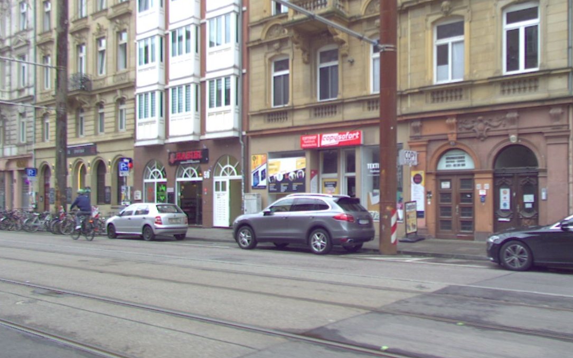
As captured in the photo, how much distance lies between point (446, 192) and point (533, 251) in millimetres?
7048

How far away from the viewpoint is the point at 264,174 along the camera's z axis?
2319 cm

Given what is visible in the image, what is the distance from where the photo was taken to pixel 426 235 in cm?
1771

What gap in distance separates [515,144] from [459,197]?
2531mm

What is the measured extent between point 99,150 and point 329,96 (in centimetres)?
1614

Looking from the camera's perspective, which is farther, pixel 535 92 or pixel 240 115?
pixel 240 115

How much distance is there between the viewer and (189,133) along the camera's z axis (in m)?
26.0

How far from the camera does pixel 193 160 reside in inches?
1037

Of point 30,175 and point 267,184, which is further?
point 30,175

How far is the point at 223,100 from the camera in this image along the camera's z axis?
24461 mm

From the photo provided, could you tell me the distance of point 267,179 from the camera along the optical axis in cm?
2306

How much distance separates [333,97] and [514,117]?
7621 millimetres

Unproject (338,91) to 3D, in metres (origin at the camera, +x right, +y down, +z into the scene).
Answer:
(2.08, -3.32, 20.63)

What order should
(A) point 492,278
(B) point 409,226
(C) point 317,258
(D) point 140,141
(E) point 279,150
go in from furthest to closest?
1. (D) point 140,141
2. (E) point 279,150
3. (B) point 409,226
4. (C) point 317,258
5. (A) point 492,278

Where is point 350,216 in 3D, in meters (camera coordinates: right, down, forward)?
(1.81, 1.02, 14.68)

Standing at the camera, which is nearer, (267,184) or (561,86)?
(561,86)

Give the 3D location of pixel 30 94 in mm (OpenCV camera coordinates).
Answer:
(-17333, -5597, 38381)

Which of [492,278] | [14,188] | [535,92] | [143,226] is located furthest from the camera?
[14,188]

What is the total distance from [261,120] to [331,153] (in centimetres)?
376

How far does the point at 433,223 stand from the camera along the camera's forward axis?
1770 cm

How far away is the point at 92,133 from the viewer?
108 ft

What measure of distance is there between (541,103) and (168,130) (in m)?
18.7

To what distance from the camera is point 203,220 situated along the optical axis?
25.8 meters
